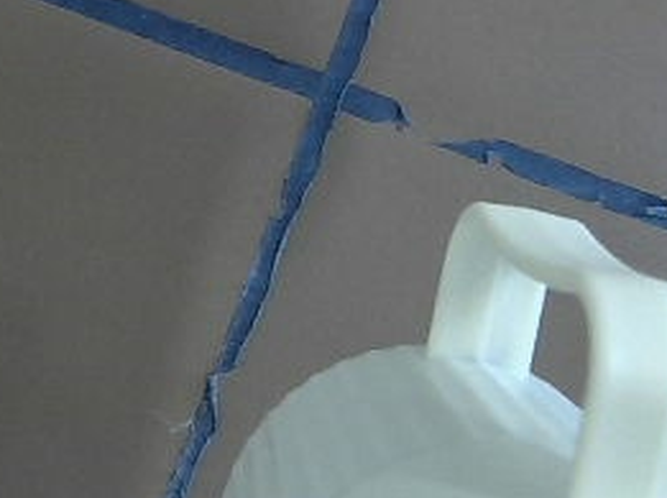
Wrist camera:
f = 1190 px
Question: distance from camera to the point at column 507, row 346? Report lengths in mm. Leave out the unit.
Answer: 227

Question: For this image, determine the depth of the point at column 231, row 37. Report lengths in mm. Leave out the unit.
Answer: 395

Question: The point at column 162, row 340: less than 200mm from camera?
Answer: No

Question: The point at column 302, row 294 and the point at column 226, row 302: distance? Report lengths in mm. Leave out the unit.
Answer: 27

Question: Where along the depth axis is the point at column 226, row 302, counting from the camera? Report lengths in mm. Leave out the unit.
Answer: 412

